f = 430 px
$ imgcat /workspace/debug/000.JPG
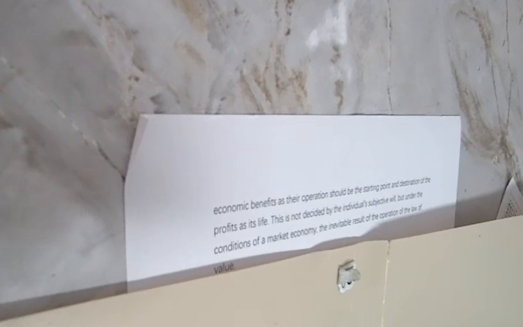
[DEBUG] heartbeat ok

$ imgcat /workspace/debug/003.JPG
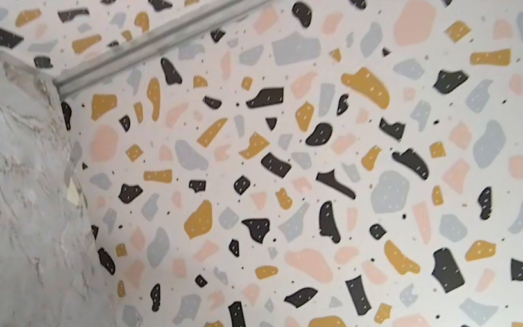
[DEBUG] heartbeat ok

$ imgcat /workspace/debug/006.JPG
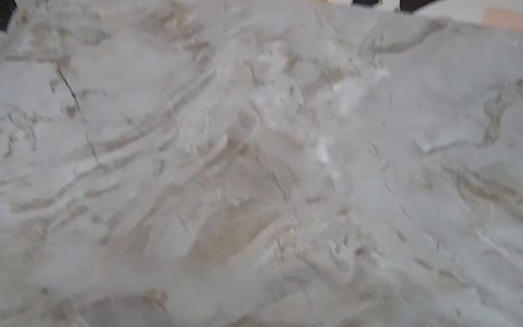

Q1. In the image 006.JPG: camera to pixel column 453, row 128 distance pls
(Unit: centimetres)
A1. 34.1

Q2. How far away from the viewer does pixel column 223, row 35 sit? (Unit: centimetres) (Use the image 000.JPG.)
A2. 14.5

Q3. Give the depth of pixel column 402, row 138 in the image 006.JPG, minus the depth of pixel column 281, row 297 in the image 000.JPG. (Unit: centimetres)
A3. 16.0

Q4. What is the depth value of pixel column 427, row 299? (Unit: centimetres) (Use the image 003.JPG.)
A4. 69.2

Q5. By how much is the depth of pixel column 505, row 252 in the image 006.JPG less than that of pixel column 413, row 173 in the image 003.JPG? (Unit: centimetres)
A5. 42.6

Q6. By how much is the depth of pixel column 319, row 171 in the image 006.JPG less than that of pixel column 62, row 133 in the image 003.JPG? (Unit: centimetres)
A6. 32.1

